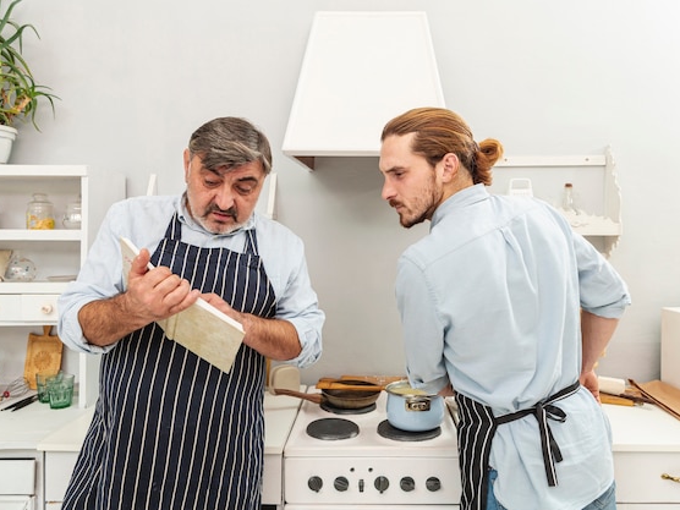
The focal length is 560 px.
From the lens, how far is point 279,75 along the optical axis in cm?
227

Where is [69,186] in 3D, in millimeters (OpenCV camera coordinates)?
(-1083, -274, 2271)

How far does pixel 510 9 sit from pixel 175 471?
204 centimetres

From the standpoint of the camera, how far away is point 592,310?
153 centimetres

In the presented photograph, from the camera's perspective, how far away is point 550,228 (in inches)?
51.8

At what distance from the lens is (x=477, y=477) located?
1336 millimetres

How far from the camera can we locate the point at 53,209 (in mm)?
2240

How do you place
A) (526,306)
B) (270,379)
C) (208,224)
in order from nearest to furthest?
(526,306), (208,224), (270,379)

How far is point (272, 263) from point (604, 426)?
0.95 m

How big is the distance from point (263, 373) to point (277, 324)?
21 cm

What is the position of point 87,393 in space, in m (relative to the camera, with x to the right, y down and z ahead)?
(-0.89, 0.49, 1.99)

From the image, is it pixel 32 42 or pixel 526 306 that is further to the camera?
pixel 32 42

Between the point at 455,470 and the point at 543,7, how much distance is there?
69.9 inches

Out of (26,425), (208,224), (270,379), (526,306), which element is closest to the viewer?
(526,306)

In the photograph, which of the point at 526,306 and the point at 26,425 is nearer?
the point at 526,306

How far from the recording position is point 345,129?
1.81 m

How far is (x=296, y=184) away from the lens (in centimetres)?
228

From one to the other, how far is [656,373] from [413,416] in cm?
120

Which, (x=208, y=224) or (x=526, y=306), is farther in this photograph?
(x=208, y=224)

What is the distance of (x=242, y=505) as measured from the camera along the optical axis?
141 centimetres

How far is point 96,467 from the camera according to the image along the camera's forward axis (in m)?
1.42

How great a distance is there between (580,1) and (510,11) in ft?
0.91

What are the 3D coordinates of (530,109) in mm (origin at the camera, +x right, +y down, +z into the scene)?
(757, -579, 2231)
